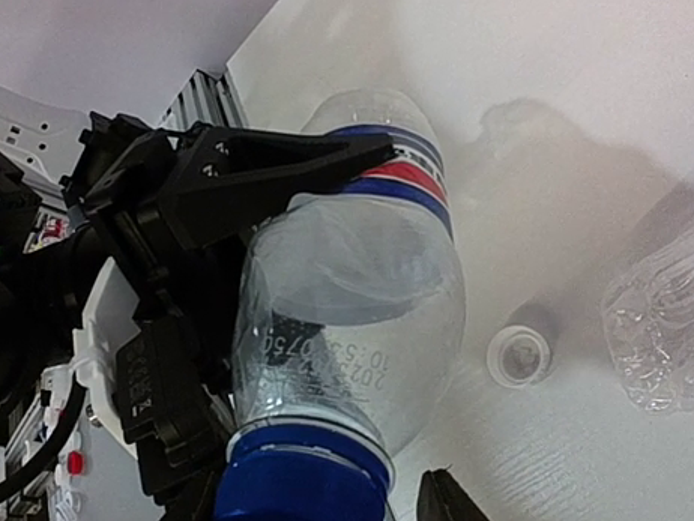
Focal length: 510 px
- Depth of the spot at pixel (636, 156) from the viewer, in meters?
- Its depth is about 0.241 meters.
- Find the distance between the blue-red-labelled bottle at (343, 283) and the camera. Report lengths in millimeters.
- Around 124 millimeters.
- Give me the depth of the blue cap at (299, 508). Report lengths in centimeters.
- It's roughly 7.7 centimeters from the lens.
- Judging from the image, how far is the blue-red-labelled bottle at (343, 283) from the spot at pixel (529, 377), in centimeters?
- Approximately 16.8 centimeters.
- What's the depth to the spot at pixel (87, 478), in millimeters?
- It's roughly 567 millimeters from the lens.
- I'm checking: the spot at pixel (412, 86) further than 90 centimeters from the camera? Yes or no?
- no
